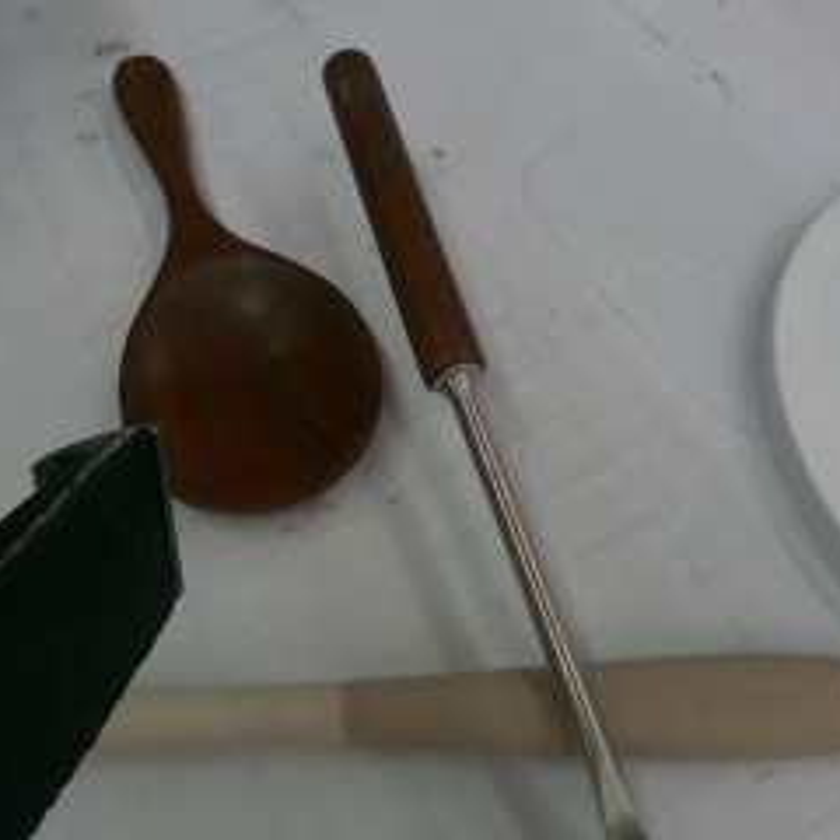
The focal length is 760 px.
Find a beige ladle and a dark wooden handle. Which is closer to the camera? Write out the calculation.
Beige ladle: pixel (691, 708), depth ≈ 16.4 cm
Dark wooden handle: pixel (428, 299), depth ≈ 19.7 cm
Compare the depths: 16.4 < 19.7
Closer: beige ladle
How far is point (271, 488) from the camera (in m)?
0.198
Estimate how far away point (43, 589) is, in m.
0.068
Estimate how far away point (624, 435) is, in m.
0.218
